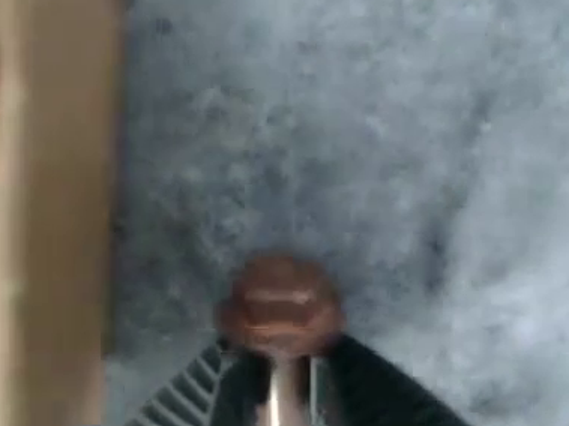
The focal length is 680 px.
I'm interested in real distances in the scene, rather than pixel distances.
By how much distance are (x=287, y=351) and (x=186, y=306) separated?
0.02 metres

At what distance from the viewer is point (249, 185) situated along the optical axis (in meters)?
0.10

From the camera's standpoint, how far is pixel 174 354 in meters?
0.12

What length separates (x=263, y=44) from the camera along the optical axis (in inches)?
3.79

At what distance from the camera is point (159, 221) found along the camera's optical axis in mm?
108

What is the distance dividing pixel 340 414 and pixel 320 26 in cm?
5.6

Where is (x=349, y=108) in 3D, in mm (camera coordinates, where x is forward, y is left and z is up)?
(98, -9, 15)

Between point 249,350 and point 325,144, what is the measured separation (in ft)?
0.12

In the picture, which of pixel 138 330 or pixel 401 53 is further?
pixel 138 330

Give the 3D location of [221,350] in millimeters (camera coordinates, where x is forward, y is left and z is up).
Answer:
(112, 10, -23)

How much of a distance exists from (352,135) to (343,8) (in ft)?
0.06

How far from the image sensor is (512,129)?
0.10m

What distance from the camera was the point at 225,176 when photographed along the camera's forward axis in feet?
0.34

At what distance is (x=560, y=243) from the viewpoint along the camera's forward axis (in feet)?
0.33

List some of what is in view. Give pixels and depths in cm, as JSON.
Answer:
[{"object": "copper hex-head bolt", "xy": [281, 311], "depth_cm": 10.7}]

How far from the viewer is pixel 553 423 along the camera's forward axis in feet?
0.37
